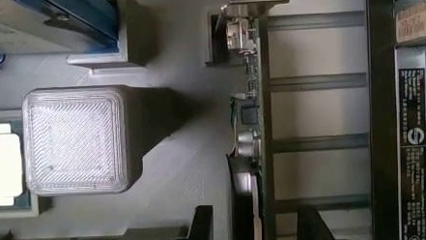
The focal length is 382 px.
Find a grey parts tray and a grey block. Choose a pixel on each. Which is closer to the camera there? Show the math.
Grey parts tray: at (179, 183), depth ≈ 24.0 cm
Grey block: at (73, 141), depth ≈ 9.8 cm
Comparison: 9.8 < 24.0
Answer: grey block
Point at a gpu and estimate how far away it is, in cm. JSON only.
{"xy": [249, 154], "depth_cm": 16.7}
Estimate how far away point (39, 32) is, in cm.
16.8
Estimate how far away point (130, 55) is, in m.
0.20
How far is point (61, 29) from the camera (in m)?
0.16
